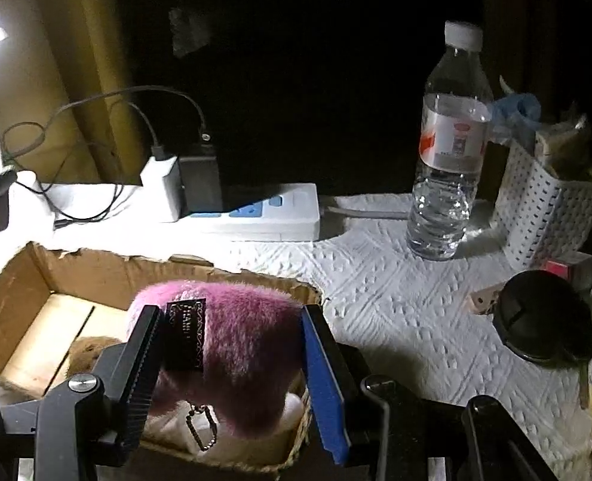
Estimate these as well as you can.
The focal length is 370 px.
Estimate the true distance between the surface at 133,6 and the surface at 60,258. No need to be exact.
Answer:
40 cm
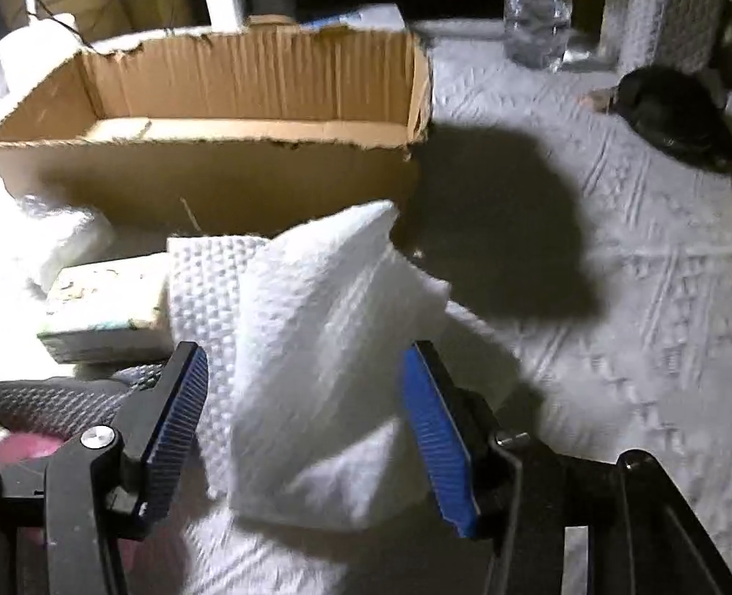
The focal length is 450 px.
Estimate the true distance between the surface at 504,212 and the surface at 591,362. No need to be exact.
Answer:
10 cm
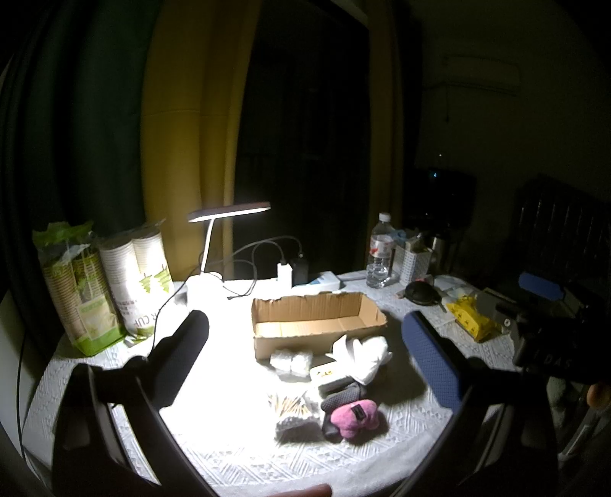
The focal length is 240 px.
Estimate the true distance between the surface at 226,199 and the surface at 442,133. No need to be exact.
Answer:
187 cm
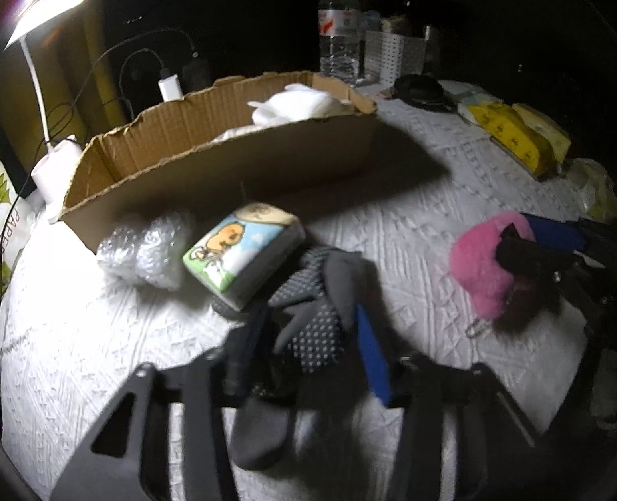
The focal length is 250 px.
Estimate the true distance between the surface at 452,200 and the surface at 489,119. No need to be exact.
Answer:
20 cm
